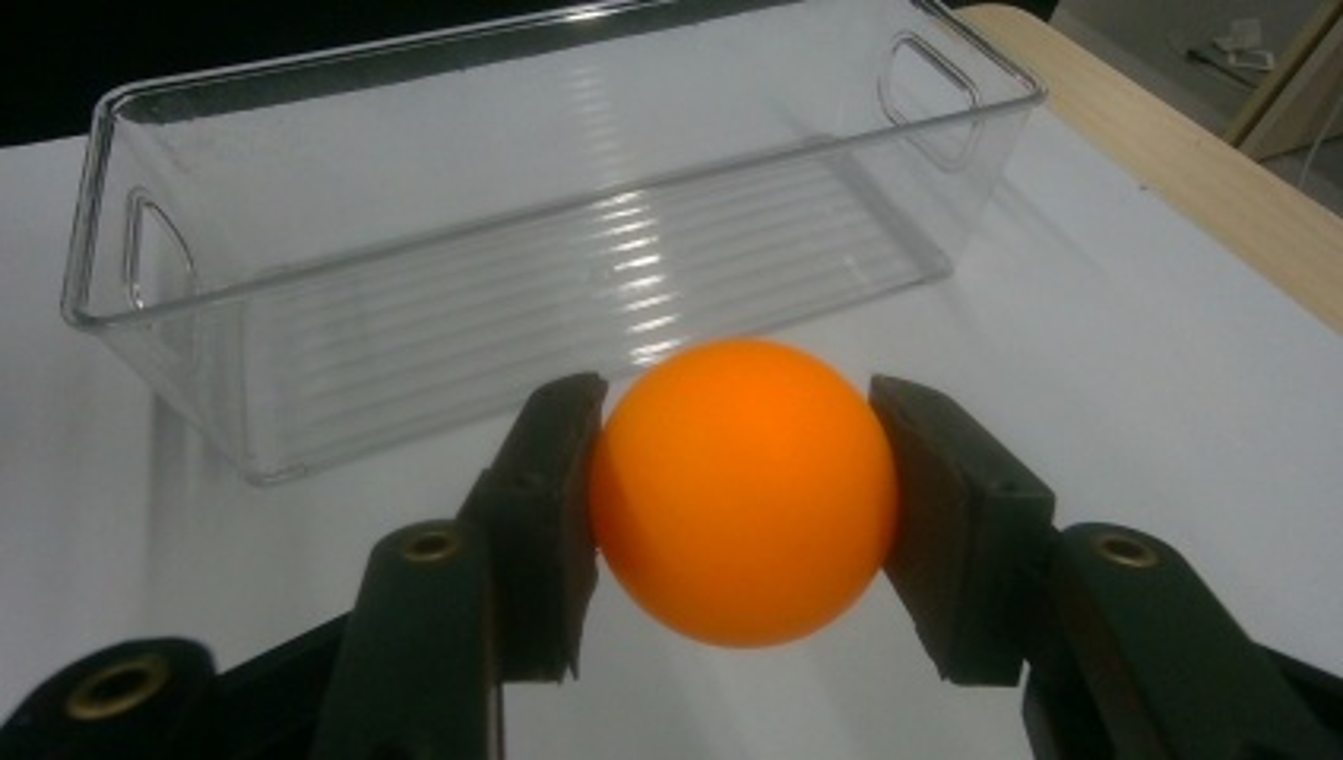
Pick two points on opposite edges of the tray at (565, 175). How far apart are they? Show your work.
Physical size ≈ 24.8 cm
Edge pixels: (63, 306), (1015, 141)
Apparent size = √((1015 − 63)² + (306 − 141)²) = 966 px
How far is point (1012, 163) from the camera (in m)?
0.299
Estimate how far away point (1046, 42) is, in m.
0.400
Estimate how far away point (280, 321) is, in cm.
18.0
